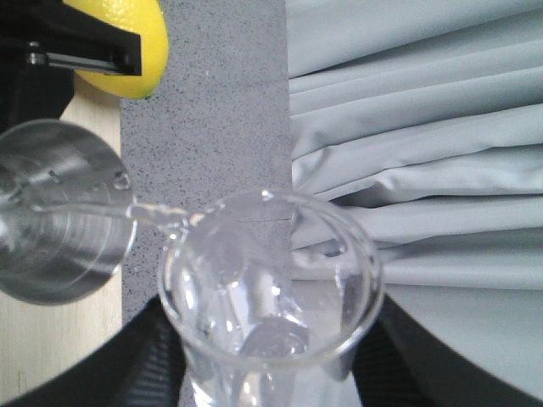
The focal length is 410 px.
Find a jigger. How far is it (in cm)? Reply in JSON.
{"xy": [61, 256], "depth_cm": 12.3}
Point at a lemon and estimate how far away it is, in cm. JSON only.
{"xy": [140, 17], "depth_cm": 23.6}
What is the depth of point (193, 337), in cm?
8.3
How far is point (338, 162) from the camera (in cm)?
55.8
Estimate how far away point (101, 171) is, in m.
0.122
